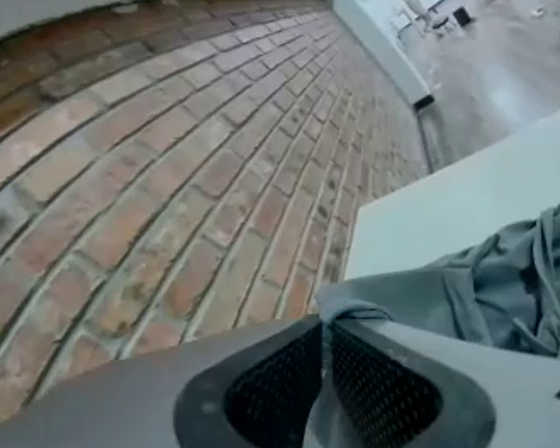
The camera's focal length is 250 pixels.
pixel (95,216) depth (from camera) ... 12 in
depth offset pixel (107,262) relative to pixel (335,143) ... -18 in
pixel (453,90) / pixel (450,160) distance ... 40 in
